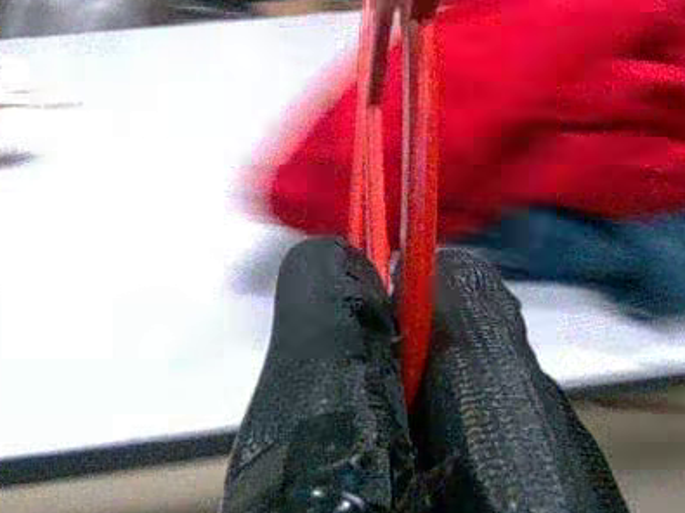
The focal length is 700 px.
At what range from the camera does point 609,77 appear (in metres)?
0.325

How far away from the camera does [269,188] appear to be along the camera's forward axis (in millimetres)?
295

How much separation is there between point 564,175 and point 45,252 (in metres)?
0.271

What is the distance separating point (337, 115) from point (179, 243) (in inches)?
4.92

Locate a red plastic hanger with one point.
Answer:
(403, 64)

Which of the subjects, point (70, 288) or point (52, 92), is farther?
point (52, 92)

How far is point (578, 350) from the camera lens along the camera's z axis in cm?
29.3

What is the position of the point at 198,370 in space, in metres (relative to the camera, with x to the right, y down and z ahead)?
(-0.060, 0.047, 0.293)

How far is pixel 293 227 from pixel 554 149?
123 millimetres

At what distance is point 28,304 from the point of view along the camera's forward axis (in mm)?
335

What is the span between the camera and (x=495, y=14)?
1.157 ft

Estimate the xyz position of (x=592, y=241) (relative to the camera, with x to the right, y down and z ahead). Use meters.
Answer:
(0.112, -0.007, 0.315)

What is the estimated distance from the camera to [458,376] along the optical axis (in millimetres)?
68

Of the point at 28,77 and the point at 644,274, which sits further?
the point at 28,77

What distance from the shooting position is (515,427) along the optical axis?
62 millimetres

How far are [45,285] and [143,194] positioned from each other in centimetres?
10.1

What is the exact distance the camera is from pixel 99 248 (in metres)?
0.378

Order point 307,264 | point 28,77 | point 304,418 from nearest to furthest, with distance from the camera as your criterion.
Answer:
point 304,418, point 307,264, point 28,77
